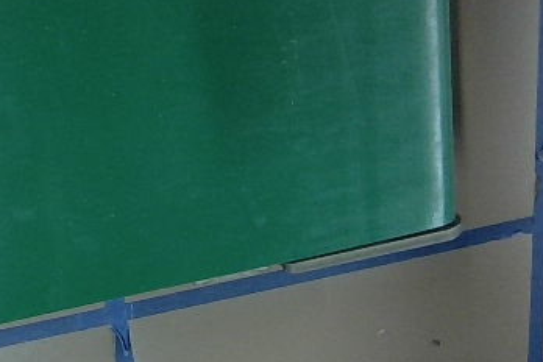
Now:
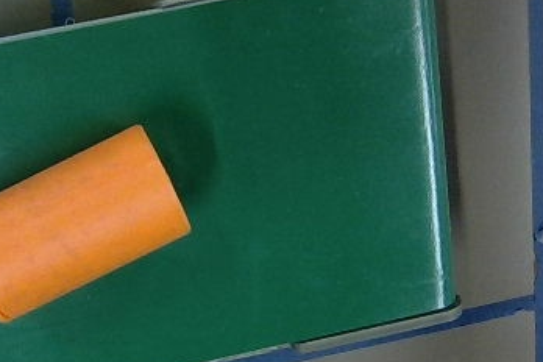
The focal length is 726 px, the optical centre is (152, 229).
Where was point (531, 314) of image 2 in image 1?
[528, 237]
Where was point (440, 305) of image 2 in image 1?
[439, 223]
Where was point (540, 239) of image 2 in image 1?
[542, 158]
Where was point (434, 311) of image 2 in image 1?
[432, 229]
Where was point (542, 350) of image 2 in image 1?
[538, 274]
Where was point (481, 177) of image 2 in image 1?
[484, 91]
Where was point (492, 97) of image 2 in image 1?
[500, 4]
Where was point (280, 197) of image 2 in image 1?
[272, 106]
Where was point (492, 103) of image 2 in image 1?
[499, 11]
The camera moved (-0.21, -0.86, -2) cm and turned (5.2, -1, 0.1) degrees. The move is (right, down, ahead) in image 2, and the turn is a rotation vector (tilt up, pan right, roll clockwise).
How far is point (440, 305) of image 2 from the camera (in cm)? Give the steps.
In image 1: (439, 223)
Lens distortion: small
Without the rotation = (439, 223) rotated by (-5.2, 1, -0.1) degrees = (455, 289)
Disparity in y = 289 - 305 = -16 px
Pixels from centre = 289 - 229 = 60 px
Depth = (focal length · move down - pixels from centre · move ahead) / disparity = (726 · (-0.86) - 60 · (-2)) / (-16) = (-624.36 - (-120)) / (-16) = -504.36 / (-16) = 31.5 cm
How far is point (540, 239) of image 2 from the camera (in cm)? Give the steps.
In image 1: (542, 158)
Lens distortion: small
Without the rotation = (542, 158) rotated by (-5.2, 1, -0.1) degrees = (556, 223)
Disparity in x = 556 - 540 = 16 px
Pixels from centre = 556 - 152 = 404 px
Depth = (focal length · move right - pixels from centre · move ahead) / disparity = (726 · (-0.21) - 404 · (-2)) / 16 = (-152.46 - (-808)) / 16 = 655.54 / 16 = 41.0 cm
